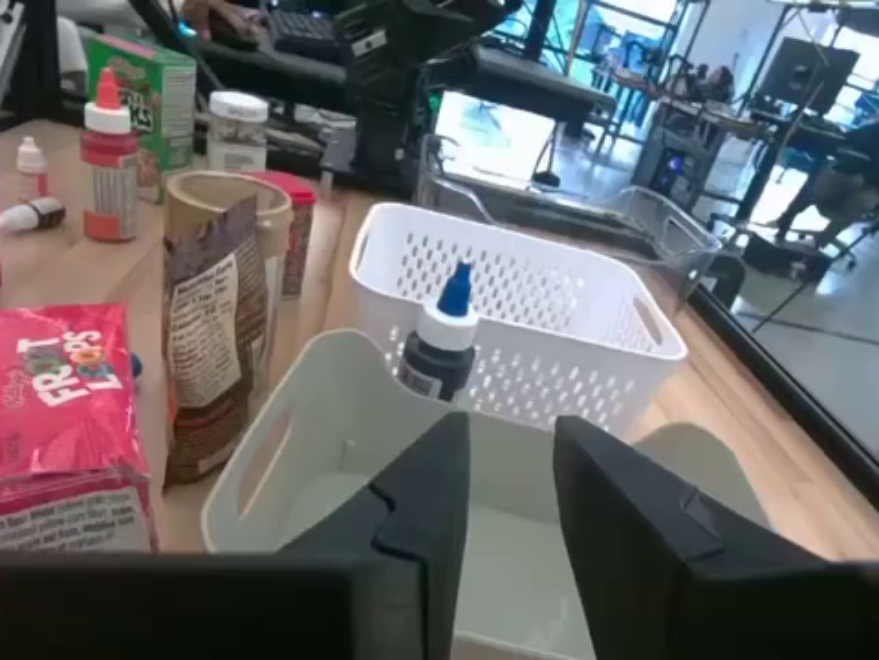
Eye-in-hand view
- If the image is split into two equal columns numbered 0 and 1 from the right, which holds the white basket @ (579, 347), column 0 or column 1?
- Column 0
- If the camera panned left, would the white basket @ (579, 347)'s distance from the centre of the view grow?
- Yes
